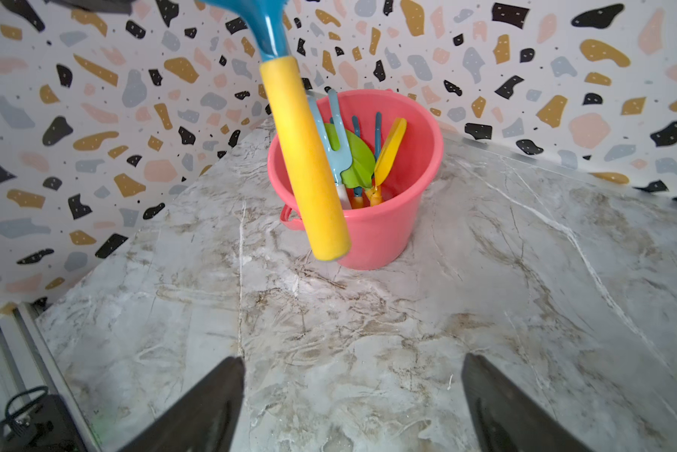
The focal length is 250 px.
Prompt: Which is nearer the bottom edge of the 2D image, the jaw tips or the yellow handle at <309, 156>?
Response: The jaw tips.

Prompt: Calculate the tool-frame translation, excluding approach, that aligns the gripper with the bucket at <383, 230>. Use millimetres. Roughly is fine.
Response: 31 millimeters right and 50 millimeters down.

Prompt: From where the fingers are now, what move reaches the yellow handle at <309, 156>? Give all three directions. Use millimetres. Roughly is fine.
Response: 25 millimeters left, 58 millimeters up and 71 millimeters forward.

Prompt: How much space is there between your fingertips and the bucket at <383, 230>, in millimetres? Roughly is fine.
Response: 208 millimeters.

